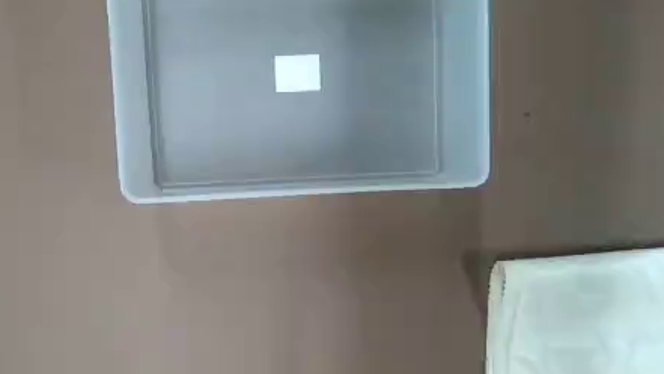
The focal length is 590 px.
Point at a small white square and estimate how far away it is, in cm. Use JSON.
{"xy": [297, 70], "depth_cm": 59.6}
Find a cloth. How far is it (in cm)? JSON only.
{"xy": [615, 346], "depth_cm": 61.2}
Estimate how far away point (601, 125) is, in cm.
60.0
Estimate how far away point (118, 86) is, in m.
0.503
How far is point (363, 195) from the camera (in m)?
0.609
